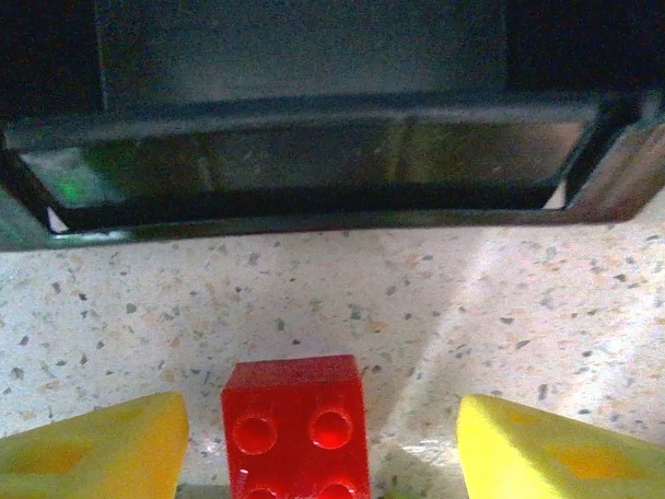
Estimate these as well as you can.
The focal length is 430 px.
Where is the red two-by-two brick at pixel (294, 436) relative to my fingertips, in my own frame?
0.5 cm left, then 0.2 cm down, then 0.4 cm back

